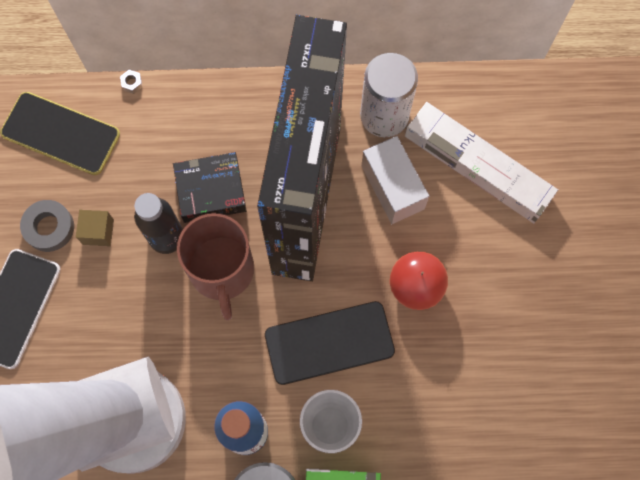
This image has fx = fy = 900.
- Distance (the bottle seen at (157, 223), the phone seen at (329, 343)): 261 millimeters.
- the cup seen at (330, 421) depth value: 1106 millimeters.
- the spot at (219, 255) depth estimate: 1162 millimeters.
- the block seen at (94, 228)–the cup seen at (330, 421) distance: 382 millimeters.
